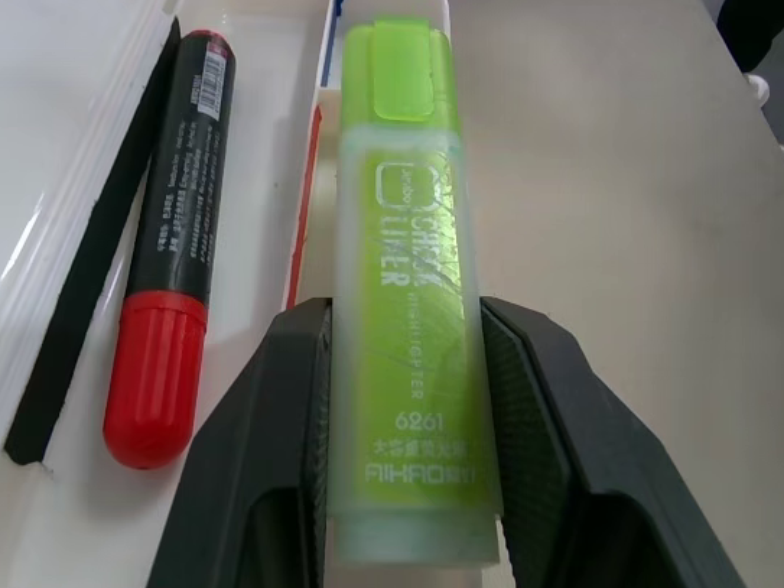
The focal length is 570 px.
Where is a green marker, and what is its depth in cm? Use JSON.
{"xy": [412, 289], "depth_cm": 9.1}
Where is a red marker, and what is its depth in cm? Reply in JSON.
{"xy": [171, 320], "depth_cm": 11.7}
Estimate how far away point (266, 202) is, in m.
0.150
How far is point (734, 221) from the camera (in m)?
0.162
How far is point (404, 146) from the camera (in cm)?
10.5
